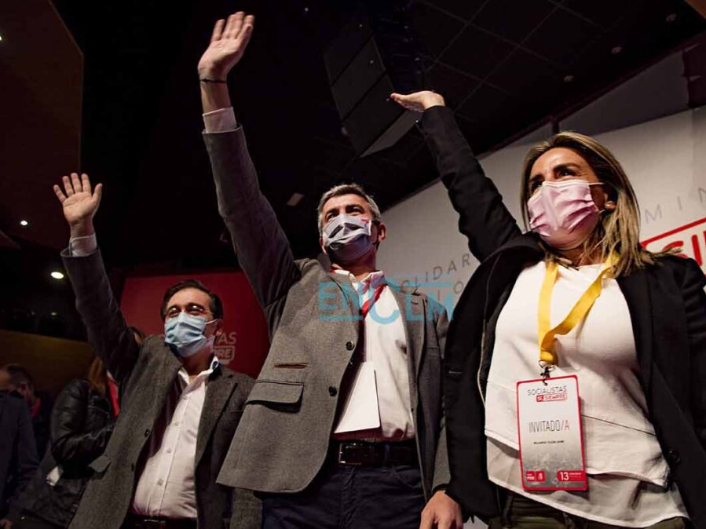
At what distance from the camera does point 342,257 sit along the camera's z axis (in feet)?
6.55

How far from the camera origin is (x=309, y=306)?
1.86 metres

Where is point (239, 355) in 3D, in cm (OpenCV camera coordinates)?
(-120, 97, 643)

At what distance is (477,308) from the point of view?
1490mm

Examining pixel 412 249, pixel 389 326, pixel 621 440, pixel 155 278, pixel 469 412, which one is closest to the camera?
pixel 621 440

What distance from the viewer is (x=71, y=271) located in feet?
7.68

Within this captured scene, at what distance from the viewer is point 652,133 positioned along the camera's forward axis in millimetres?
3839

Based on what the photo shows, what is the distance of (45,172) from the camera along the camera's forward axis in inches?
243

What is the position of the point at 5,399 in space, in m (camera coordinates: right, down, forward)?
(-2.12, 0.83, 3.77)

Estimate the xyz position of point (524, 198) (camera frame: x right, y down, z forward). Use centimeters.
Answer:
(49, -19, 169)

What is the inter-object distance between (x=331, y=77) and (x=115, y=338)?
2.45m

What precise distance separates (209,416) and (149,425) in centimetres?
21

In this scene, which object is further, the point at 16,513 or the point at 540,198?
the point at 16,513

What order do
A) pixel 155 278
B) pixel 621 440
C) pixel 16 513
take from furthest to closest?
pixel 155 278, pixel 16 513, pixel 621 440

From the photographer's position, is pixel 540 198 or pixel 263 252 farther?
pixel 263 252

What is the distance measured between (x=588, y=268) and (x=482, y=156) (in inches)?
153

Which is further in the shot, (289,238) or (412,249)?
(289,238)

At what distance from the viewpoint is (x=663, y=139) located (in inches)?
148

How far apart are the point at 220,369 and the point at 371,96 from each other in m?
2.12

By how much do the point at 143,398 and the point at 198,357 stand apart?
258 millimetres

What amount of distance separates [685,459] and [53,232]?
25.9ft

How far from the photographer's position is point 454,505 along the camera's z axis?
141cm

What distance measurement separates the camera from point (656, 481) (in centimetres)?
111
